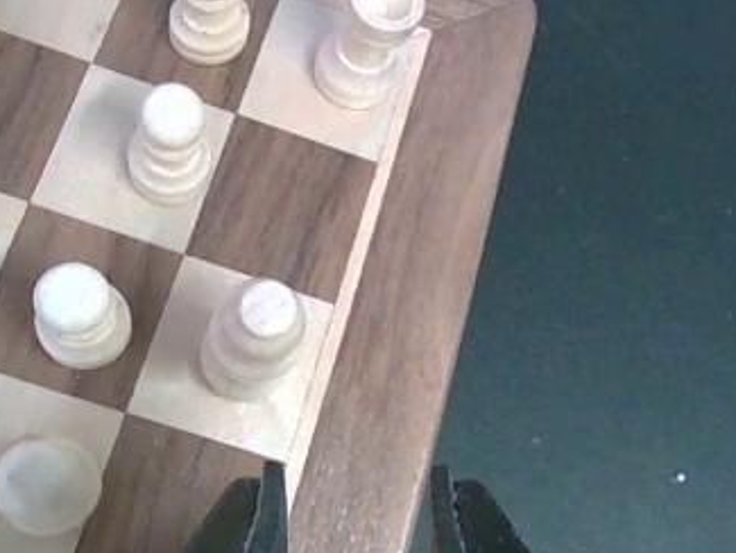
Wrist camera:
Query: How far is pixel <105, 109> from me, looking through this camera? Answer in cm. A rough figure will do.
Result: 17 cm
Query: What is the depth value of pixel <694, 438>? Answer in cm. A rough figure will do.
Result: 21 cm
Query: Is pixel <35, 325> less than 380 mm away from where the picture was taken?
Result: yes
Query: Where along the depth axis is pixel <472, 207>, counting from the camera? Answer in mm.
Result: 181 mm
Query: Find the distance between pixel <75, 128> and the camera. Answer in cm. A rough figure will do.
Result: 17 cm
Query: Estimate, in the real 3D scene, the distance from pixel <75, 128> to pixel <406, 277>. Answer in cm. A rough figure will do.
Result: 7 cm
